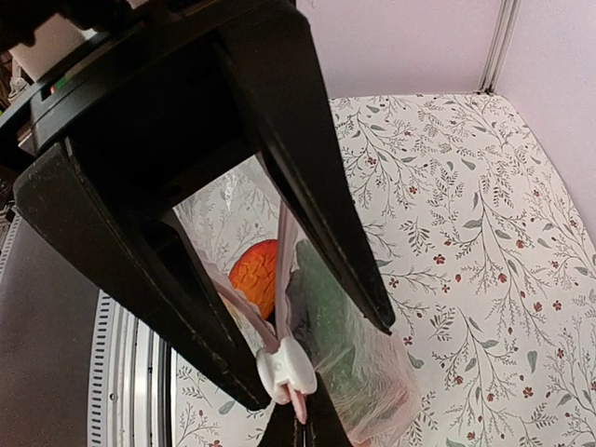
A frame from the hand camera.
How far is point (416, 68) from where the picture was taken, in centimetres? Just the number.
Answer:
64.3
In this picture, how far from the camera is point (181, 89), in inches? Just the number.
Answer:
2.8
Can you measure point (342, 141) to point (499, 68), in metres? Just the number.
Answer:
0.465
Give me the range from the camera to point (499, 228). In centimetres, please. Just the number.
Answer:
44.1
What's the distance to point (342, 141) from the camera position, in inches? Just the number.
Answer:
22.6
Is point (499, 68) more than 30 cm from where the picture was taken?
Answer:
yes
